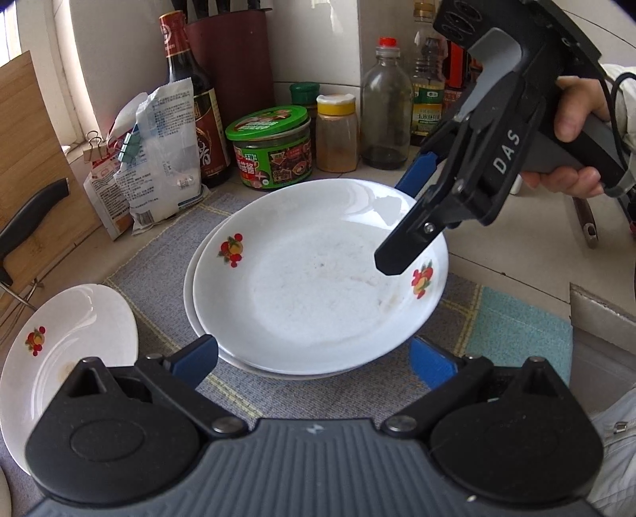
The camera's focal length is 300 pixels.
pixel (89, 144) distance from viewpoint: 10.5 in
distance camera to pixel (166, 386): 2.9 in
pixel (138, 117) distance from viewpoint: 9.8 in
pixel (105, 149) distance to camera: 11.0 in
pixel (346, 156) camera depth: 14.2 in
pixel (397, 355)-pixel (328, 146) closer to camera: Pixel (397, 355)
line length pixel (328, 146) to pixel (346, 156): 1.1 in
